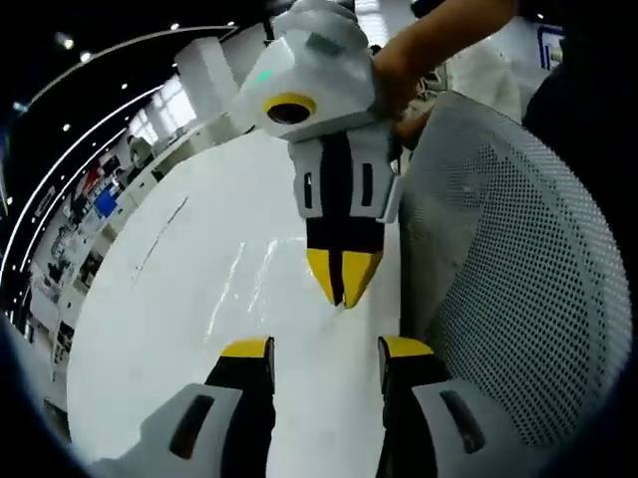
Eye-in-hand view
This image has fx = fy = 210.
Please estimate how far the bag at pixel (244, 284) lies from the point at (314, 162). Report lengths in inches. ~7.5 inches.
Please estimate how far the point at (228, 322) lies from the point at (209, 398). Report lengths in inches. ~8.1 inches.
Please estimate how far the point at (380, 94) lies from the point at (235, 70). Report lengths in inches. ~213.0 inches.
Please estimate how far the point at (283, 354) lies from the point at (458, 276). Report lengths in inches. ~7.1 inches.
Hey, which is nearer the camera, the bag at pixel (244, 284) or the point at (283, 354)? The point at (283, 354).
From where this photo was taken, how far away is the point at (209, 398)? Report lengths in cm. ~4.9 centimeters.
